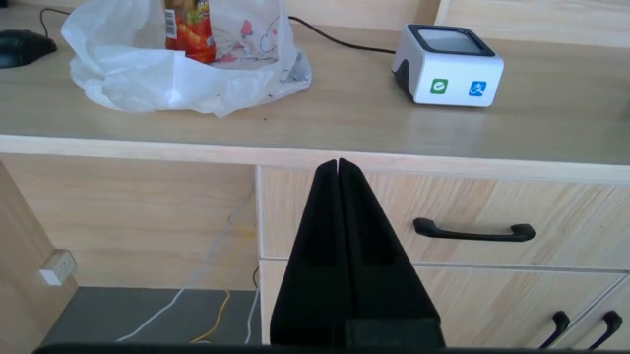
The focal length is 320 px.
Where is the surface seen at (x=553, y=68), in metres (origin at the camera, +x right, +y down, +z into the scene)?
(0.377, -0.183, 0.483)

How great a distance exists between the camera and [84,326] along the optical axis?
3.466 feet

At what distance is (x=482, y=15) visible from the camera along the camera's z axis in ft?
2.123

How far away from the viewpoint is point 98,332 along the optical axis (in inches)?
41.21

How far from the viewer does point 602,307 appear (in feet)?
1.515

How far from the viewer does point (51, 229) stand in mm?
977

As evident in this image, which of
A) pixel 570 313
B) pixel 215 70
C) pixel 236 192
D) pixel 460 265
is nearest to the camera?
pixel 215 70

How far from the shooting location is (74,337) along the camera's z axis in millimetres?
1038

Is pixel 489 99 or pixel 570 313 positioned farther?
pixel 570 313

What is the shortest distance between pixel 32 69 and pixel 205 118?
0.255m

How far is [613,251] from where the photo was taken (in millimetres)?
390

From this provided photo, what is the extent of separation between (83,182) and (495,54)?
977mm

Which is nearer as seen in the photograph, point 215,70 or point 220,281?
point 215,70

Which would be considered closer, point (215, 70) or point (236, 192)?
point (215, 70)

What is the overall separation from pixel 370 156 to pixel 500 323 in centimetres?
38.8

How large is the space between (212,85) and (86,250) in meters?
1.058

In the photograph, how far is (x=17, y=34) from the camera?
0.388m

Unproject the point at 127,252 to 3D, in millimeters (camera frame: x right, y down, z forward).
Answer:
(-592, 214, 1047)

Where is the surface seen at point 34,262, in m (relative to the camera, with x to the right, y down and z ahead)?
(-0.810, 0.222, 0.952)

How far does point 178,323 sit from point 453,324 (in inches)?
35.89

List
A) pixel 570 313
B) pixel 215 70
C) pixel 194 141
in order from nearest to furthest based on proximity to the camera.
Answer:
pixel 215 70, pixel 194 141, pixel 570 313

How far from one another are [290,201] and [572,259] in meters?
0.362

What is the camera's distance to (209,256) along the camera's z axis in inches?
41.96
